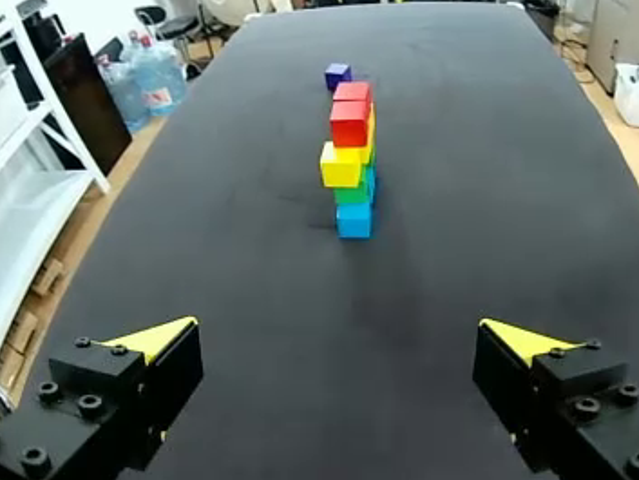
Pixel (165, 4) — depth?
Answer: 2498 mm.
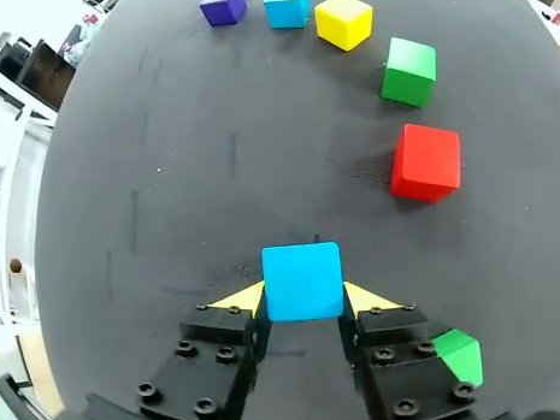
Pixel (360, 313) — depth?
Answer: 80 mm.
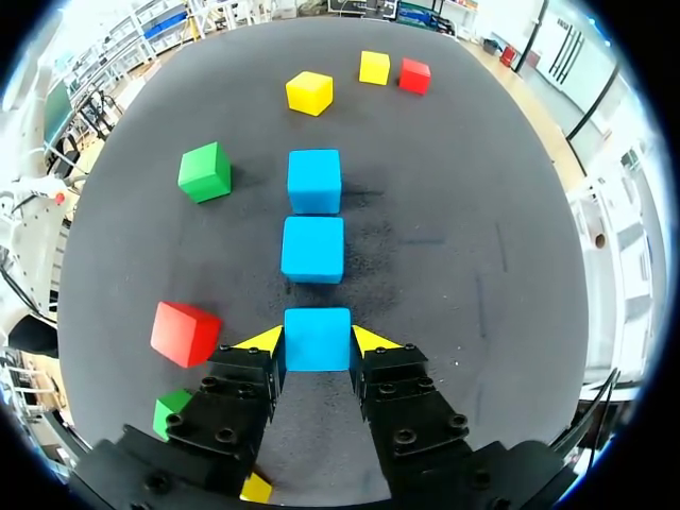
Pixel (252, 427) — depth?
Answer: 46 mm.
